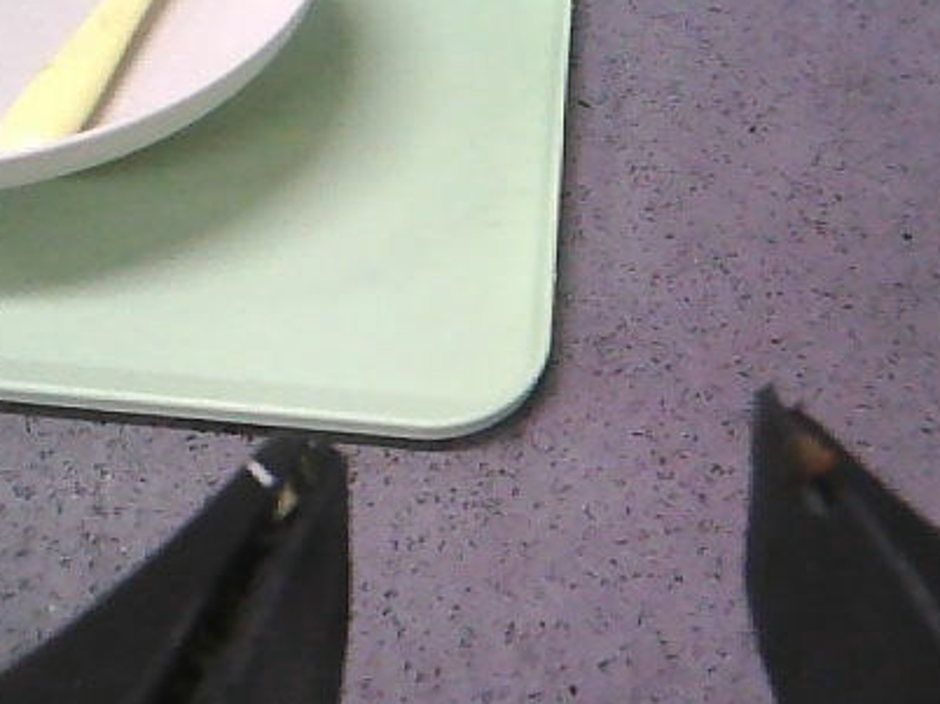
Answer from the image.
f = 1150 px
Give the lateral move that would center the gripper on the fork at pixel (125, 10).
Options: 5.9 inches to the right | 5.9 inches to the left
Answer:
5.9 inches to the left
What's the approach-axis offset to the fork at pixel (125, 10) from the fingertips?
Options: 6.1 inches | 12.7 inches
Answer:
12.7 inches
